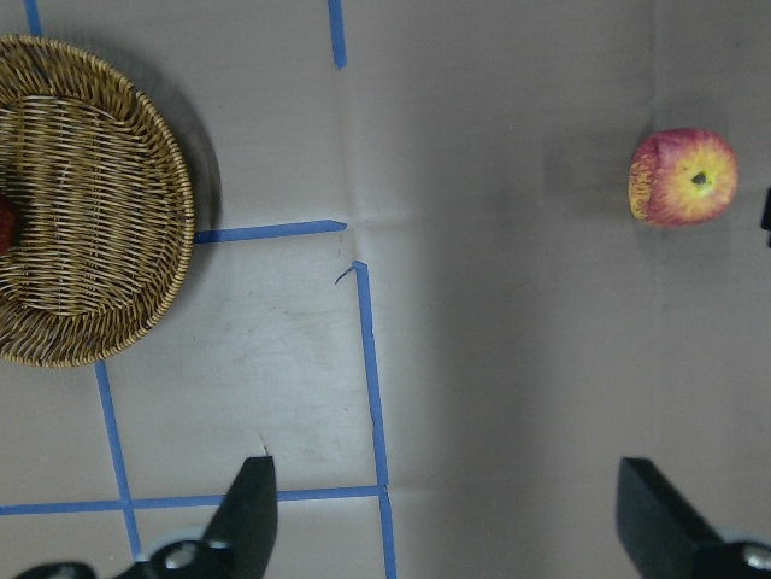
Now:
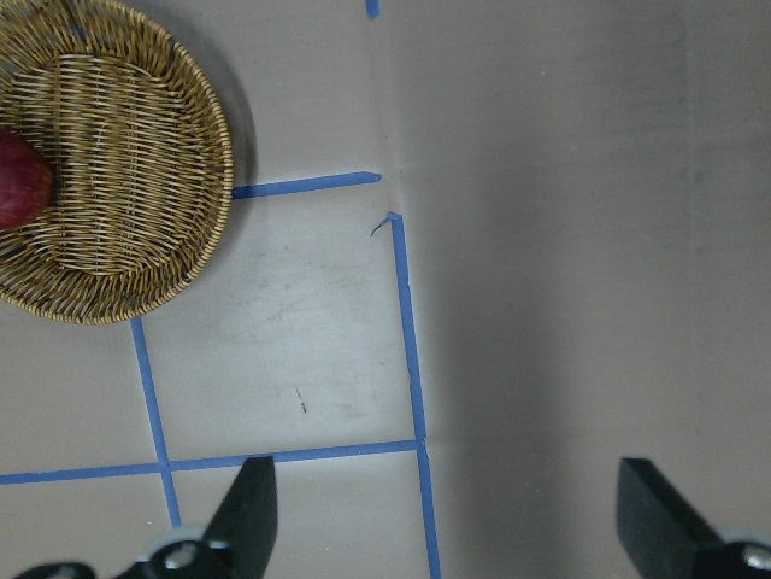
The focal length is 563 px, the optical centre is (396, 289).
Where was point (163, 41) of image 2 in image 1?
[125, 89]
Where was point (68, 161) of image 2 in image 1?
[31, 201]
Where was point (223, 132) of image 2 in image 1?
[184, 182]
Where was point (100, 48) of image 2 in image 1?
[64, 91]
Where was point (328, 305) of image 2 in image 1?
[291, 351]
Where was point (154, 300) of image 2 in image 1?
[114, 346]
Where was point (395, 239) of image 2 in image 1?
[360, 287]
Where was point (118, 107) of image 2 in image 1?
[82, 150]
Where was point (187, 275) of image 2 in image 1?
[147, 322]
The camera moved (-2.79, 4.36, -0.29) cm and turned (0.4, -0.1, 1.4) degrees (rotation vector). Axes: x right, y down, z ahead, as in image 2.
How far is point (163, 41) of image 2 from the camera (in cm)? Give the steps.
Match in image 1: (125, 89)
Lens distortion: small
With the camera's turn undone = (125, 89) rotated by (-0.4, 0.1, -1.4) degrees = (122, 100)
Shift in y = 100 - 41 = 59 px
Pixels from centre = 100 - 289 = -189 px
Depth = (focal length * move down - pixels from centre * move ahead) / shift = (563 * 4.36 - (-189) * (-0.29)) / 59 = (2454.68 - 54.81) / 59 = 2399.87 / 59 = 40.7 cm
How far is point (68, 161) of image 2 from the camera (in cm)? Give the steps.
Match in image 1: (31, 201)
Lens distortion: small
With the camera's turn undone = (31, 201) rotated by (-0.4, 0.1, -1.4) degrees = (31, 214)
Shift in y = 214 - 161 = 53 px
Pixels from centre = 214 - 289 = -75 px
Depth = (focal length * move down - pixels from centre * move ahead) / shift = (563 * 4.36 - (-75) * (-0.29)) / 53 = (2454.68 - 21.75) / 53 = 2432.93 / 53 = 45.9 cm
